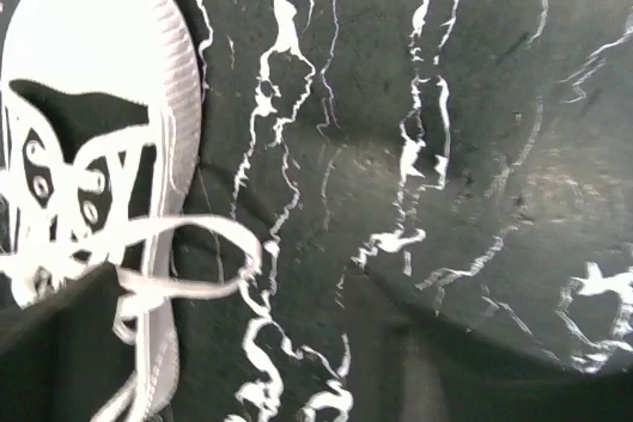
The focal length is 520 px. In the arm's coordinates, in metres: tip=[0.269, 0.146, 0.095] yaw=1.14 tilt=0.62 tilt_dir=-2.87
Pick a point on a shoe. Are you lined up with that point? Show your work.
Shoe: at (99, 80)
Where the gripper would land if lowered vertically: (321, 173)
Error right in the image ≈ -0.079 m
Error up in the image ≈ 0.041 m
Image right, in the arm's axes = (cos(yaw), sin(yaw)) = (cos(1.14), sin(1.14)) = (0.418, 0.909)
Image up, in the arm's axes = (-sin(yaw), cos(yaw)) = (-0.909, 0.418)
Move = error right × image right + error up × image up = -0.079 × (0.418, 0.909) + 0.041 × (-0.909, 0.418) = (-0.070, -0.055) m
New position = tip + move = (0.269, 0.146) + (-0.070, -0.055) = (0.199, 0.091) m
Distance to move = √((-0.070)² + (-0.055)²) = 0.089 m
Lined up (within 0.02 m)? 0.089 ≥ 0.02, so no
